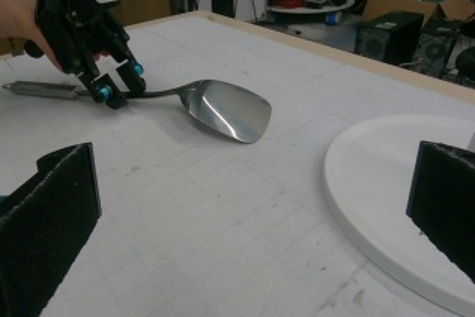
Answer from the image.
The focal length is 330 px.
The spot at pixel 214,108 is three centimetres above the table.
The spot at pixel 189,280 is zero centimetres above the table.
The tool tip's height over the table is twelve centimetres.
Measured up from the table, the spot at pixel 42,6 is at twelve centimetres.
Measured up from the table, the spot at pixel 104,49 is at six centimetres.
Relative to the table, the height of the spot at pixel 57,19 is eleven centimetres.
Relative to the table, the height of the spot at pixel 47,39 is nine centimetres.
